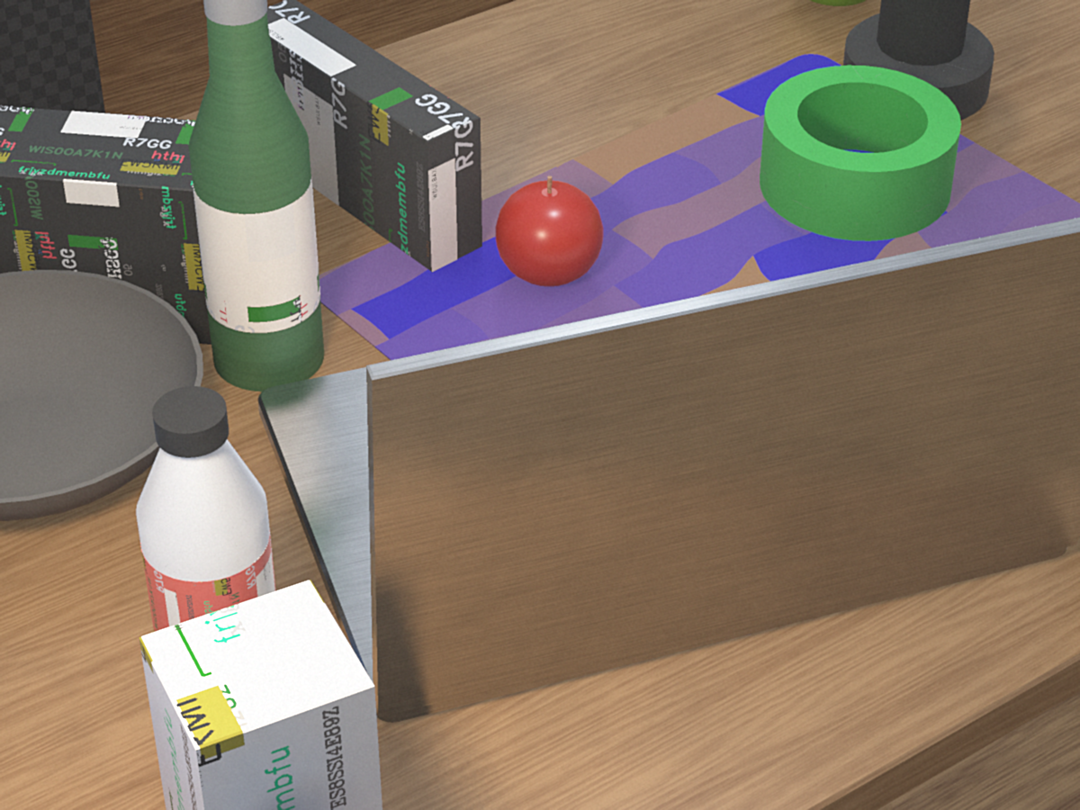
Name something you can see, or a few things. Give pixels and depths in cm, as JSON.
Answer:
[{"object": "bottle", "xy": [255, 209], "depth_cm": 113.1}, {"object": "laptop", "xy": [691, 467], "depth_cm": 96.2}]

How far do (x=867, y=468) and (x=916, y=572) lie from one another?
0.10 m

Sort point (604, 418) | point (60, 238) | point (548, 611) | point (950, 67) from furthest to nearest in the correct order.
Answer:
point (950, 67), point (60, 238), point (548, 611), point (604, 418)

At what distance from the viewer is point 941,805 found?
6.311 ft

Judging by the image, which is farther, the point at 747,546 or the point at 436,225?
the point at 436,225

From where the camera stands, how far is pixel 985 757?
1.97m

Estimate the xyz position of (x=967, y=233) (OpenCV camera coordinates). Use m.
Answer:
(0.248, -0.099, 1.317)

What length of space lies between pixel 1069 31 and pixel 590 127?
338 millimetres

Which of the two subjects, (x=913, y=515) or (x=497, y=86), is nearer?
(x=913, y=515)

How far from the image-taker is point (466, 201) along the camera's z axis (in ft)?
4.18

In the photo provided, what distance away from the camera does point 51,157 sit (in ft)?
3.92

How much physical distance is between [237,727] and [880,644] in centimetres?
34.8

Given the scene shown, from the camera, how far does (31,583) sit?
1.09m

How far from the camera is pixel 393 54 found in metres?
1.47

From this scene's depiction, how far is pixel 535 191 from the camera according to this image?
1.25 m

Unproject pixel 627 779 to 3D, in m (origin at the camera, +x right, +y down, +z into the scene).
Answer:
(0.039, 0.165, 1.002)

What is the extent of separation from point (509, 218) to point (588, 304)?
0.07 metres

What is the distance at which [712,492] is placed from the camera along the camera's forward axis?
0.98 metres
